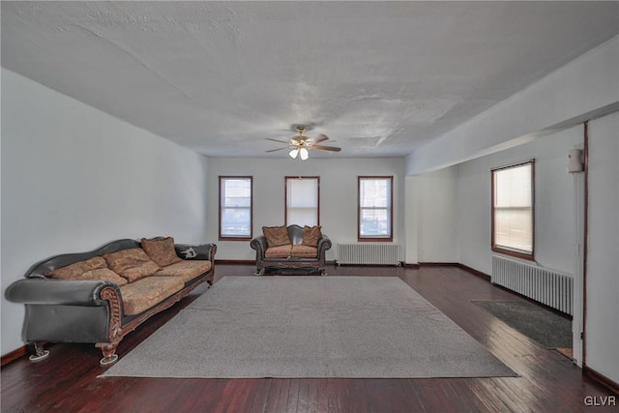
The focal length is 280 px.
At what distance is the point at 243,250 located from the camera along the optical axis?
7266 mm

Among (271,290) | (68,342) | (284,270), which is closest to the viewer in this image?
(68,342)

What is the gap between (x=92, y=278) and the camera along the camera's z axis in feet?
10.2

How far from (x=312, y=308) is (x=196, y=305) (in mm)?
1700

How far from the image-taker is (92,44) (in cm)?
216

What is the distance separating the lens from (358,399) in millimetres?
2111

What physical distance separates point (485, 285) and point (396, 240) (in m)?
2.37

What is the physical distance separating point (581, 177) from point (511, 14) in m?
1.69

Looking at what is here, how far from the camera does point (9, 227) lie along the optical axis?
2629mm

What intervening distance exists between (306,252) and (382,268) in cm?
200

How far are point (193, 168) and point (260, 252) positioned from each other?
8.58ft

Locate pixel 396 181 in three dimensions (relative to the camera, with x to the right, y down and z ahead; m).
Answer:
(2.23, -0.65, 7.20)

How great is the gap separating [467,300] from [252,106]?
4.27m

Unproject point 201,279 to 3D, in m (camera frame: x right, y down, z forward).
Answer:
(-1.79, 1.20, 4.62)

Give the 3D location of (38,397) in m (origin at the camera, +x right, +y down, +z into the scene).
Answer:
(-2.09, 1.47, 2.15)

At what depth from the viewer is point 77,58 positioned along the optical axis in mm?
2381

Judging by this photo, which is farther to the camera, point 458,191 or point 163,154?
point 458,191

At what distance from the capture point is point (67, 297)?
256 cm

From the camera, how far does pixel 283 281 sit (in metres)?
5.34

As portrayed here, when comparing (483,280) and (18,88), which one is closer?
(18,88)

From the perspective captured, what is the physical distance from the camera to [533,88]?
2789 mm

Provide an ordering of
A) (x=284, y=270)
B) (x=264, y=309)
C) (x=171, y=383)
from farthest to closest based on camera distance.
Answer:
(x=284, y=270) > (x=264, y=309) > (x=171, y=383)

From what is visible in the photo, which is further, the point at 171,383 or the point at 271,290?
the point at 271,290
